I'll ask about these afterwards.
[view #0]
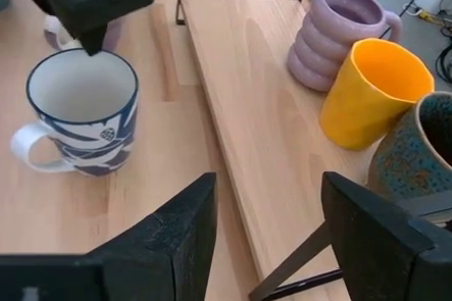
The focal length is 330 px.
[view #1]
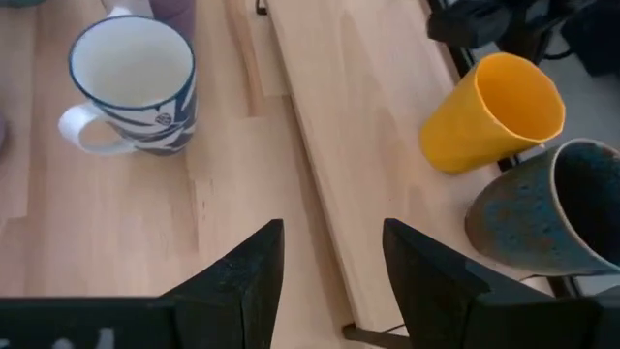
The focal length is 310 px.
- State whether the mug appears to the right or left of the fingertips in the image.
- right
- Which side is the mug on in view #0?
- left
